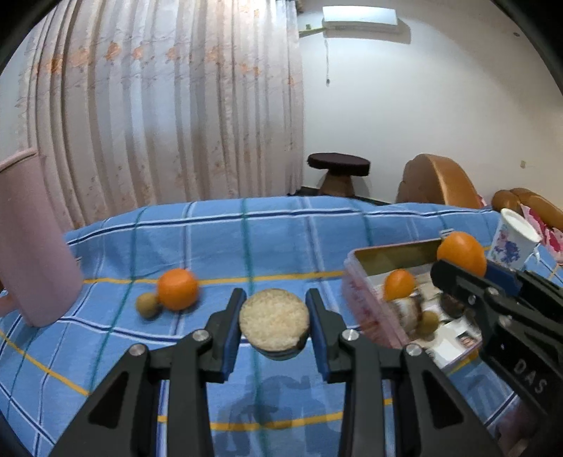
- small tan round fruit pixel: x=147, y=305
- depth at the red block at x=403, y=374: can't see any red block
- which nearer the blue checked cloth at x=281, y=231 or the spot at x=135, y=114: the blue checked cloth at x=281, y=231
- closer to viewer the spot at x=223, y=81 vs the spot at x=194, y=297: the spot at x=194, y=297
